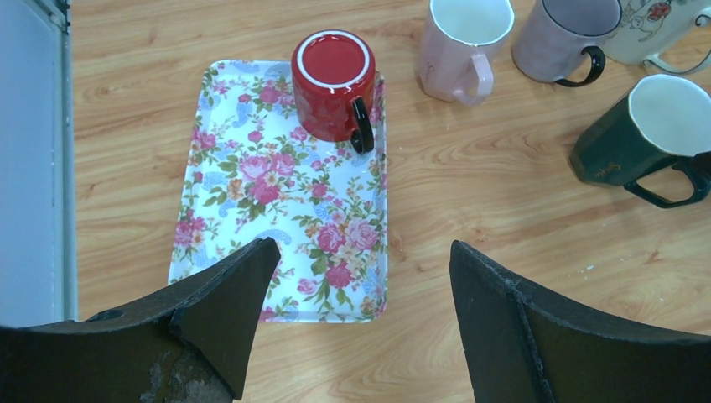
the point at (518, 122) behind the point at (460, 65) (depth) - 7.7 cm
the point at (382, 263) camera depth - 36.6 cm
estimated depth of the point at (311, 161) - 40.7 cm
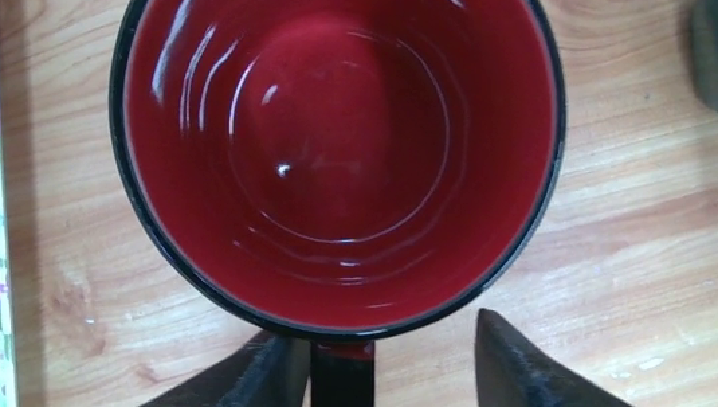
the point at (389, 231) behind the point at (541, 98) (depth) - 4.0 cm
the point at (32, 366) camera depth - 20.0 cm
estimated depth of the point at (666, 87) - 20.3 cm
